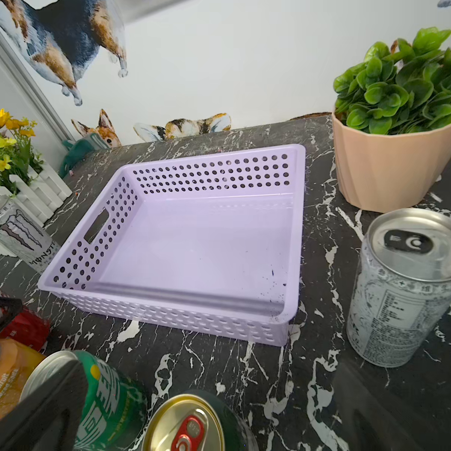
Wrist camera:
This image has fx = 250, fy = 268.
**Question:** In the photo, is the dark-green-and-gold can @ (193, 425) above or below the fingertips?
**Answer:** below

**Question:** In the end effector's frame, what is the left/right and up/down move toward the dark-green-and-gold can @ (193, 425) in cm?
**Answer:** 1.2 to the left; 8.9 down

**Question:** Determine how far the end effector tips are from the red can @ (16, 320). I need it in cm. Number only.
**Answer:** 37.1

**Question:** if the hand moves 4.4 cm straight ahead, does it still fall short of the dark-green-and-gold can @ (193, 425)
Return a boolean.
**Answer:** false

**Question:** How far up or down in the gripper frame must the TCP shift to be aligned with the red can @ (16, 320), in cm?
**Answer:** 17.0 down

